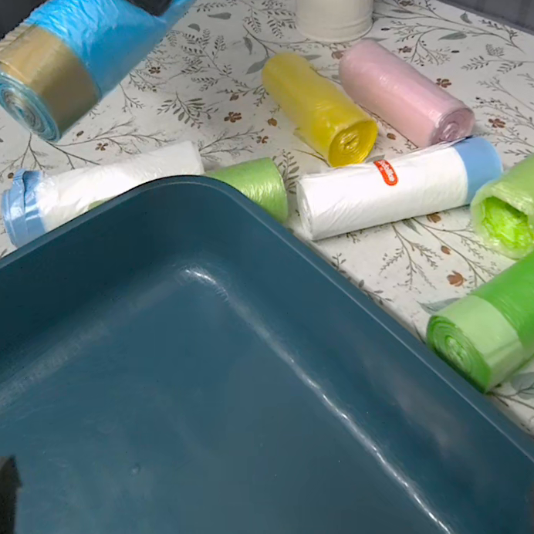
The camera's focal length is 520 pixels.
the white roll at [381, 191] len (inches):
6
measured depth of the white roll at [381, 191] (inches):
14
